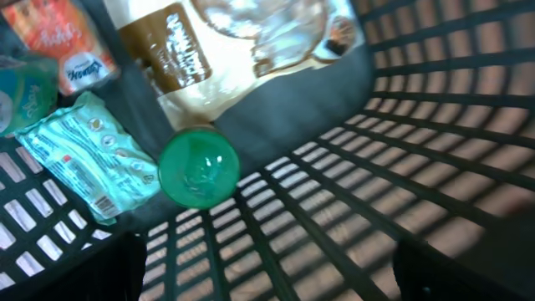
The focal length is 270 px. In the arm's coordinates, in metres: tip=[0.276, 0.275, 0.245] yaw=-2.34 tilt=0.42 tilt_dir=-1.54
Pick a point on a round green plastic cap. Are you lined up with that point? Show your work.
Round green plastic cap: pixel (198, 167)
Going straight down, the gripper lands at: (218, 167)
Gap right in the picture ≈ -0.017 m
Gap up in the picture ≈ 0.000 m
Picture right, in the arm's axes = (cos(yaw), sin(yaw)) = (cos(-2.34), sin(-2.34)) = (-0.696, -0.718)
Picture up, in the arm's axes = (-sin(yaw), cos(yaw)) = (0.718, -0.696)
Move = gap right * picture right + gap up * picture up = -0.017 * (-0.696, -0.718) + 0.000 * (0.718, -0.696) = (0.012, 0.012) m
Target = tip + move = (0.276, 0.275) + (0.012, 0.012) = (0.288, 0.287) m
Distance to move = sqrt(0.012^2 + 0.012^2) = 0.017 m
Lined up (within 0.02 m)? 0.017 < 0.02, so yes
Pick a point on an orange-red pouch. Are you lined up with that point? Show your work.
Orange-red pouch: pixel (72, 38)
Going straight down, the gripper lands at: (218, 167)
Gap right in the picture ≈ -0.114 m
Gap up in the picture ≈ 0.104 m
Picture right, in the arm's axes = (cos(yaw), sin(yaw)) = (cos(-2.34), sin(-2.34)) = (-0.696, -0.718)
Picture up, in the arm's axes = (-sin(yaw), cos(yaw)) = (0.718, -0.696)
Move = gap right * picture right + gap up * picture up = -0.114 * (-0.696, -0.718) + 0.104 * (0.718, -0.696) = (0.154, 0.009) m
Target = tip + move = (0.276, 0.275) + (0.154, 0.009) = (0.430, 0.284) m
Distance to move = sqrt(0.154^2 + 0.009^2) = 0.154 m
Lined up (within 0.02 m)? 0.154 >= 0.02, so no
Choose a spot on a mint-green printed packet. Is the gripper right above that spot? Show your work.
Mint-green printed packet: pixel (88, 155)
Going straight down, the gripper lands at: (218, 167)
Gap right in the picture ≈ -0.113 m
Gap up in the picture ≈ 0.003 m
Picture right, in the arm's axes = (cos(yaw), sin(yaw)) = (cos(-2.34), sin(-2.34)) = (-0.696, -0.718)
Picture up, in the arm's axes = (-sin(yaw), cos(yaw)) = (0.718, -0.696)
Move = gap right * picture right + gap up * picture up = -0.113 * (-0.696, -0.718) + 0.003 * (0.718, -0.696) = (0.081, 0.079) m
Target = tip + move = (0.276, 0.275) + (0.081, 0.079) = (0.357, 0.354) m
Distance to move = sqrt(0.081^2 + 0.079^2) = 0.113 m
Lined up (within 0.02 m)? 0.113 >= 0.02, so no
